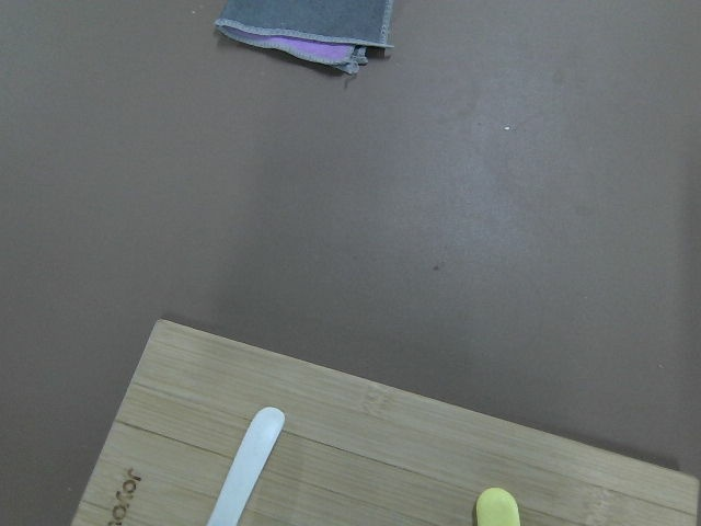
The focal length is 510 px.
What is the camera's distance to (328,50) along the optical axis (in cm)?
38.8

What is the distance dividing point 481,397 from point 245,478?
5.75 inches

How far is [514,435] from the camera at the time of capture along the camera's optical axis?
0.945 feet

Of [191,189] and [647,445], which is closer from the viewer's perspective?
[647,445]

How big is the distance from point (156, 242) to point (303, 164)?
11.6 cm

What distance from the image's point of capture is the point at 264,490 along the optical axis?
28.0 cm

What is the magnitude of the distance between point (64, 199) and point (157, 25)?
0.16m

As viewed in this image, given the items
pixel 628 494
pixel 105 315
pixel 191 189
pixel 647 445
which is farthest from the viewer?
pixel 191 189

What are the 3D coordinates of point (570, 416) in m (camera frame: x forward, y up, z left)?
(0.307, -0.095, -0.133)

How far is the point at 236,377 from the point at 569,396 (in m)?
0.20

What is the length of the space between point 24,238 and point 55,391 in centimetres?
11.1

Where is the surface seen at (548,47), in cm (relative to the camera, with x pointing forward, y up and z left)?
(39.6, 16.7, -15.4)

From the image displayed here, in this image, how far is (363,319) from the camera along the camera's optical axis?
12.93 inches

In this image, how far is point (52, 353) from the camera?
1.058 feet

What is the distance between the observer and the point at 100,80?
0.39 meters

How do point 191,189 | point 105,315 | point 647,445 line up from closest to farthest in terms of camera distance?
point 647,445 → point 105,315 → point 191,189

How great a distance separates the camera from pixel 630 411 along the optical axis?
308mm

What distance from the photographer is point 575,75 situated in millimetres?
388

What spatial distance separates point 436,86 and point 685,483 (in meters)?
0.30

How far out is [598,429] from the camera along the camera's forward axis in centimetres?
30.5

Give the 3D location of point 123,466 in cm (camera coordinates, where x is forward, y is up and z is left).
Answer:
(28.5, -11.5, 12.9)

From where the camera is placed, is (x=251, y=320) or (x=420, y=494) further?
(x=251, y=320)

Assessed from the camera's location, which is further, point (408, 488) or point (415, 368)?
point (415, 368)
